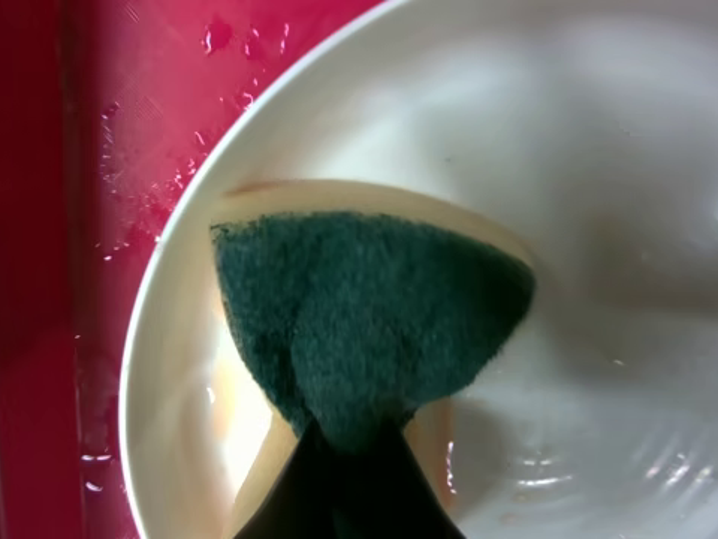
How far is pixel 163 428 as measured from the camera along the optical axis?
10.3cm

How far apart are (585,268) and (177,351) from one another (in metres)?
0.091

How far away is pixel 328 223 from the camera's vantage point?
0.306ft

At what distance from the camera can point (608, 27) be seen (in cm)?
9.2

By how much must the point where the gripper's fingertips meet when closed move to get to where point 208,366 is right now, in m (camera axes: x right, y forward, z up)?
(-0.031, 0.011, 0.013)

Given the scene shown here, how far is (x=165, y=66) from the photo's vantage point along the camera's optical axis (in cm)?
9.8

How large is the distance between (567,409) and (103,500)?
118 millimetres

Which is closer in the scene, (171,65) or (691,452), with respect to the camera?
(171,65)

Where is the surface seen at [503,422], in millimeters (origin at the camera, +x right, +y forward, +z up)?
(35, 117, -37)

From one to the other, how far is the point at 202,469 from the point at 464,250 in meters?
0.076

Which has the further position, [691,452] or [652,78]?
[691,452]

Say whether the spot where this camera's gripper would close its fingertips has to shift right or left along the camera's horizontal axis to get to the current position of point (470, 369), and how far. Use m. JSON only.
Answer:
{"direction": "right", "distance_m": 0.026}

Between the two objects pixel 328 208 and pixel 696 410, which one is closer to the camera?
pixel 328 208

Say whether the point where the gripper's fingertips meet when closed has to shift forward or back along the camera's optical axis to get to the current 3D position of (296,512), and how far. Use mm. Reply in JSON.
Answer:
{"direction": "back", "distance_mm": 34}

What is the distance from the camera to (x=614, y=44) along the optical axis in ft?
0.305

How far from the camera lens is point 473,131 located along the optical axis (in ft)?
0.324

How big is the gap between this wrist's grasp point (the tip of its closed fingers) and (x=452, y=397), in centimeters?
3.1

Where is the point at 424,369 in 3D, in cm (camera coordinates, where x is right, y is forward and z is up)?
(1.3, 9.6, -2.0)

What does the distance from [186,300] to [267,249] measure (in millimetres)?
22

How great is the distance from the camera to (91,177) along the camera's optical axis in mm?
102

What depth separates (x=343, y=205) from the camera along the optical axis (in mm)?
98

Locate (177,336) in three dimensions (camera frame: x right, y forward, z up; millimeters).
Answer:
(-38, 101, -14)

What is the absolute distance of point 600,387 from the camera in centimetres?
11.6

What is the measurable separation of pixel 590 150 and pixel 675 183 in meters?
0.021

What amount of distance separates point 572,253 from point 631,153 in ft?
0.079
